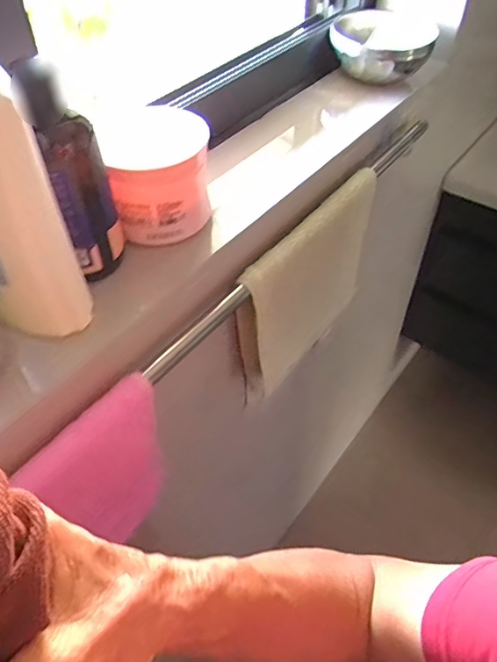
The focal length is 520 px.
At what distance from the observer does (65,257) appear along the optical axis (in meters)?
0.37

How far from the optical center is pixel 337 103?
700mm

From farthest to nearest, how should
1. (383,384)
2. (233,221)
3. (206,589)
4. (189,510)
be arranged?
1. (189,510)
2. (383,384)
3. (233,221)
4. (206,589)

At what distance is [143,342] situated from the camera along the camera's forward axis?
1.726 feet

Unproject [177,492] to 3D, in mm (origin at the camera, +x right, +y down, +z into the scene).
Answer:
(-224, 510, 1652)

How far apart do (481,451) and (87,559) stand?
1.56 metres

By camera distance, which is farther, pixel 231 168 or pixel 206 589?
pixel 231 168

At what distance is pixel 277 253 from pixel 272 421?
1.12 metres

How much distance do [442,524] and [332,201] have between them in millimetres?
1383

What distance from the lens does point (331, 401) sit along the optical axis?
1.56 m

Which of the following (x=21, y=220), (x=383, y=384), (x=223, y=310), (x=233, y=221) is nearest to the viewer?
(x=21, y=220)

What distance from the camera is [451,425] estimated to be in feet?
4.98

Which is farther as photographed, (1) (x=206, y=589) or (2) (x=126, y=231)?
(2) (x=126, y=231)

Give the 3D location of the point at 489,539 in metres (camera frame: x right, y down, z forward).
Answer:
(0.736, 0.637, 1.594)

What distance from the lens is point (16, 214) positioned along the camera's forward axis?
0.33 meters

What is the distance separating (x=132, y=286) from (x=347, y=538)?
1.44 m

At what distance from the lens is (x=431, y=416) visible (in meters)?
1.52

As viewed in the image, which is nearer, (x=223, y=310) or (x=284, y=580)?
(x=284, y=580)

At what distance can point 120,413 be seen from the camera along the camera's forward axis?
1.397 feet

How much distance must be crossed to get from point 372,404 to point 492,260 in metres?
0.63

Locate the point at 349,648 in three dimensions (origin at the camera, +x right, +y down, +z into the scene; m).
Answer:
(0.060, 0.188, 0.309)

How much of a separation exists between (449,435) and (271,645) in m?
1.40

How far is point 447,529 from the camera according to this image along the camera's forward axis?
5.317 ft
